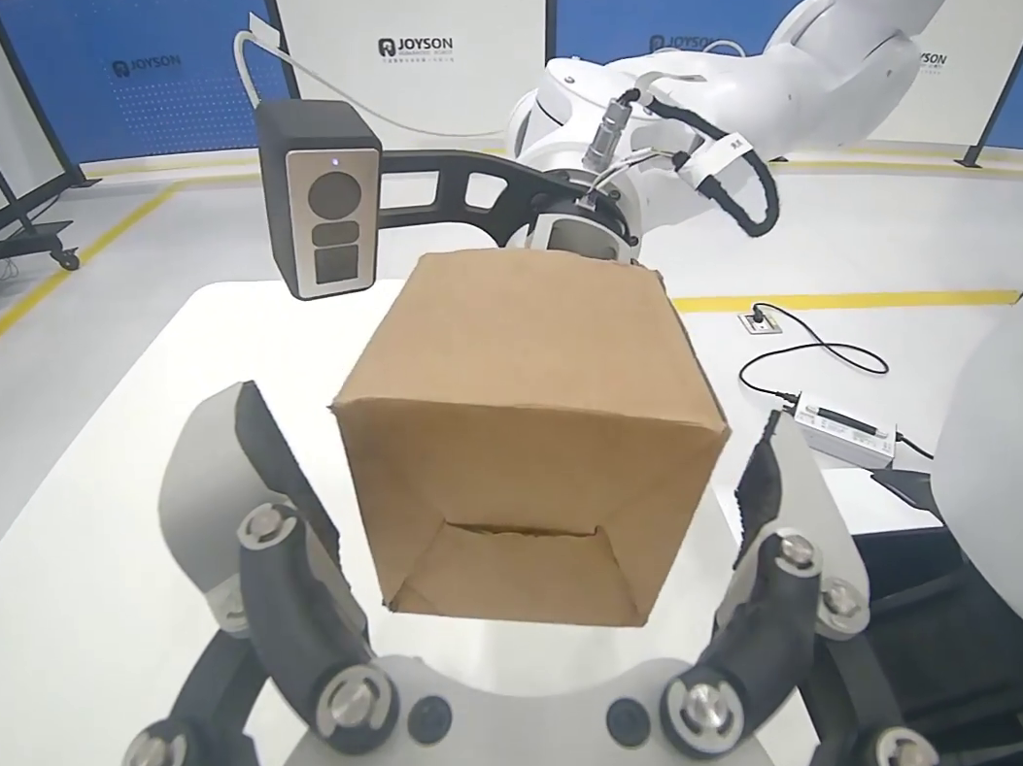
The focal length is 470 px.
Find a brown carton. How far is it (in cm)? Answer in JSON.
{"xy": [532, 422], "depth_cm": 9.8}
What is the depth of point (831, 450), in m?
1.189
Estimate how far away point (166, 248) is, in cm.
207.0
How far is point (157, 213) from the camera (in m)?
2.370
